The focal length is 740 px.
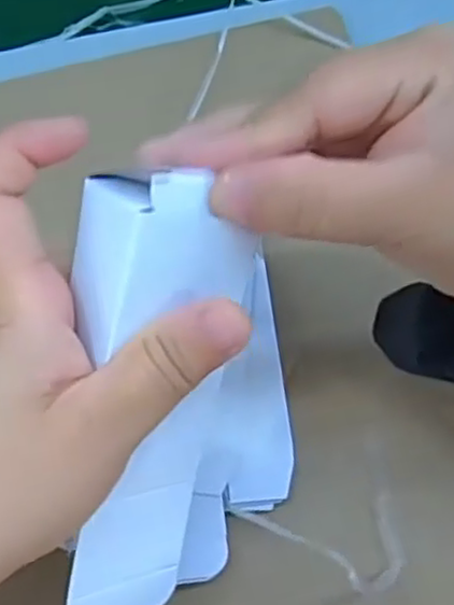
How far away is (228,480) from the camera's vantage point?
30.4 cm

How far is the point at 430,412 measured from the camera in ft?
1.063

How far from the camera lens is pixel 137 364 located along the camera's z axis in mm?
187

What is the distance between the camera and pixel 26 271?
0.617 ft

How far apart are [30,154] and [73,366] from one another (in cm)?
5.8

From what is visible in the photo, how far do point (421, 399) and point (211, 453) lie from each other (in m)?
0.094

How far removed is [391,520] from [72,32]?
310 millimetres

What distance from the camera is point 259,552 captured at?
0.323 m

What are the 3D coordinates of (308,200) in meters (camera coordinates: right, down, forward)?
(0.020, -0.025, 0.184)

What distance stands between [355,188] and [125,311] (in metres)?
0.068

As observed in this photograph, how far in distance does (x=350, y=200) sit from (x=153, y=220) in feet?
0.170

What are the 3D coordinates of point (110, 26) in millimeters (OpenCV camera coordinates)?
(-69, -162, 425)

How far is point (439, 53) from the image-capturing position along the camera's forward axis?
7.49 inches

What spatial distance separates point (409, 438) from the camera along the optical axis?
32.1 cm

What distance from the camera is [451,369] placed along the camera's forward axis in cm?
26.5

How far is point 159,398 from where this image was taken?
18.9cm

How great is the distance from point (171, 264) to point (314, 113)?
0.175 ft

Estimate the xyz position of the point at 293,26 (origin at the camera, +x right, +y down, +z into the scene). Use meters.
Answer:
(0.036, -0.150, 0.398)
